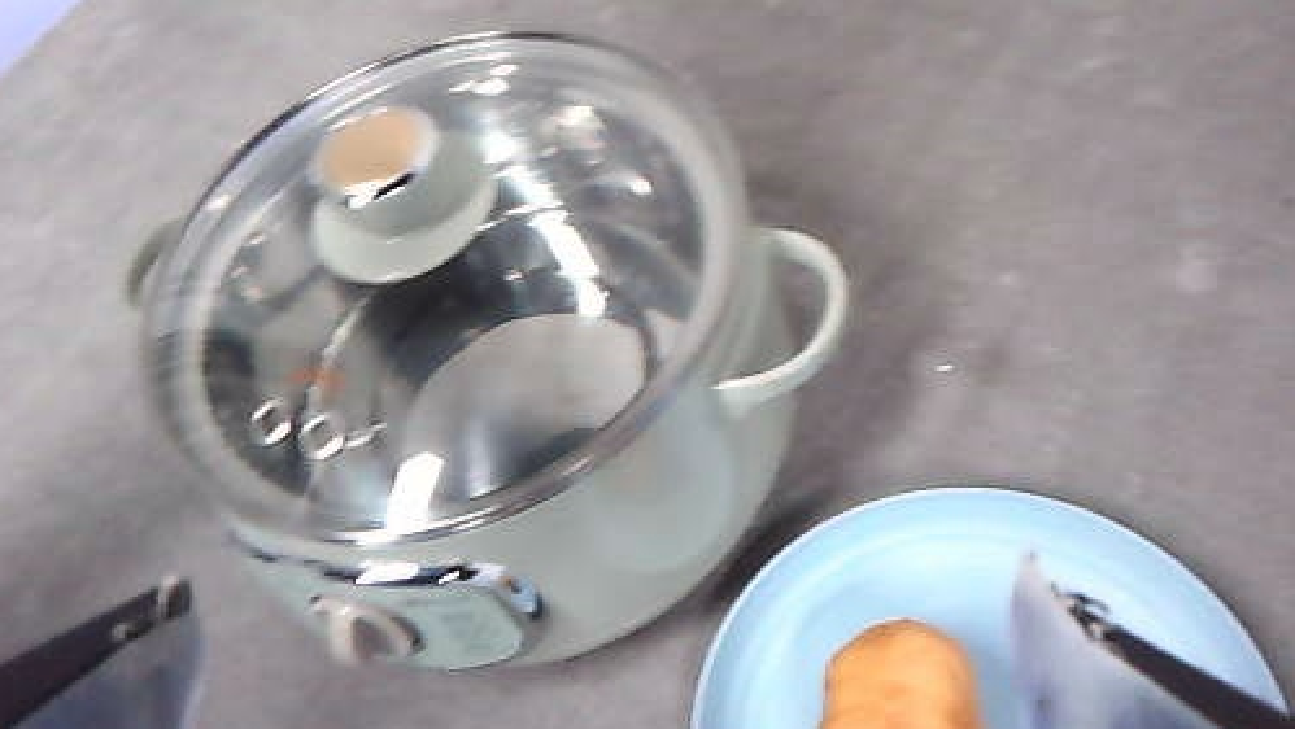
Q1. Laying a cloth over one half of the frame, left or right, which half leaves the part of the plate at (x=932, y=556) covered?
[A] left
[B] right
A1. [B] right

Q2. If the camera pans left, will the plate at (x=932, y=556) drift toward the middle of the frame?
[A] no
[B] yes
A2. [A] no

